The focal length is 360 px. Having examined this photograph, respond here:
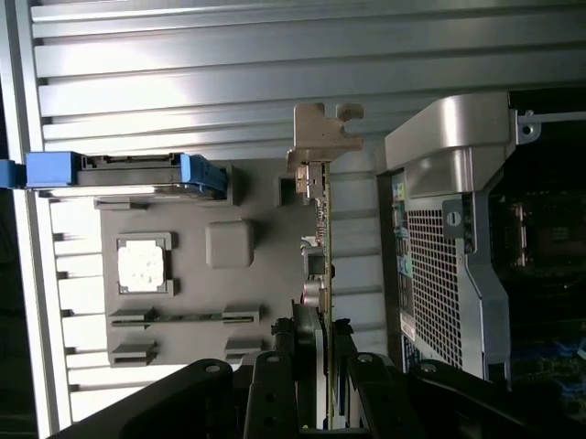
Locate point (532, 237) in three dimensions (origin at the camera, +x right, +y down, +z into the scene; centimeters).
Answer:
(24.0, 1.3, 35.6)

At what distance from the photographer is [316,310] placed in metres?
0.16

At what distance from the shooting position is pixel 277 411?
0.263 feet

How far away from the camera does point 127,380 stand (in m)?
0.38

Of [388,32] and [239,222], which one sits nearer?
[239,222]

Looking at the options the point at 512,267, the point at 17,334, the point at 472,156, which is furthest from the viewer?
the point at 17,334

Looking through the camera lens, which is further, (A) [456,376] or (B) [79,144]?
(B) [79,144]

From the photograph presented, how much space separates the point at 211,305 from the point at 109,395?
0.15 m

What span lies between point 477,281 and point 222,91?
0.29 metres

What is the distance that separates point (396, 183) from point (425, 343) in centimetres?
14.6

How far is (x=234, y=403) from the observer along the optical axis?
0.10 metres

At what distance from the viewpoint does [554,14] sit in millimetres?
365

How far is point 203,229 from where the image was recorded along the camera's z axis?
36.7cm

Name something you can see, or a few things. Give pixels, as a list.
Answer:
- gpu [322, 240]

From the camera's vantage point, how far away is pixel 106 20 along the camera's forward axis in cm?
36.6

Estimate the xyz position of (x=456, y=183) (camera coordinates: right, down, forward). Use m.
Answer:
(0.100, -0.025, 0.218)

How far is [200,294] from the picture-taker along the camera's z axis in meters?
0.37

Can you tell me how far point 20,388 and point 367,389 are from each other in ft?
5.27
